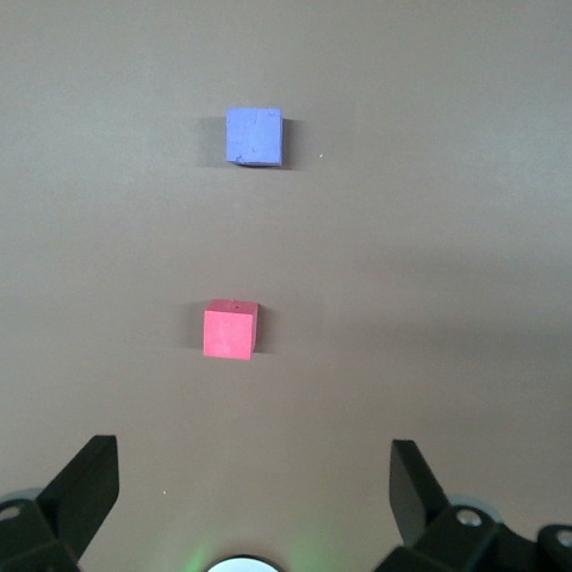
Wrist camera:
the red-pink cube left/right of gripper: left
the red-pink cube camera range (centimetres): 56.8
